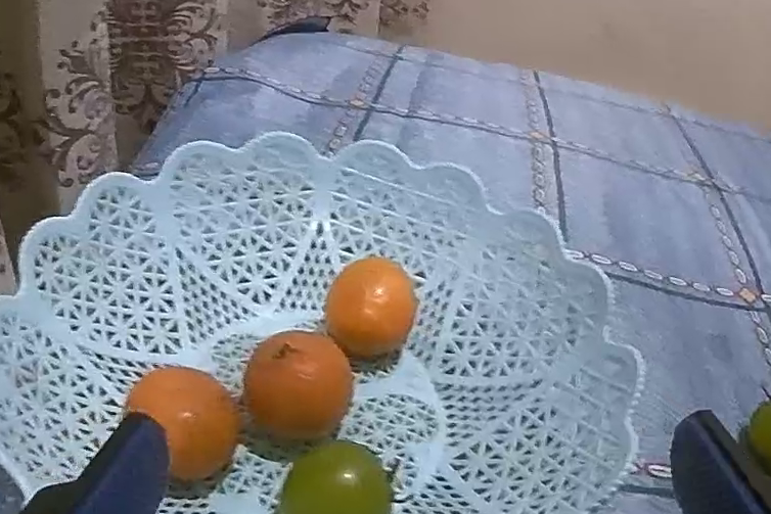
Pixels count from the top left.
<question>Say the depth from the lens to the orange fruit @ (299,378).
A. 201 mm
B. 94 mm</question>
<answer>A</answer>
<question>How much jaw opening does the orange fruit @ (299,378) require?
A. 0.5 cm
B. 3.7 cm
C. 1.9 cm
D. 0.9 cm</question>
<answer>B</answer>
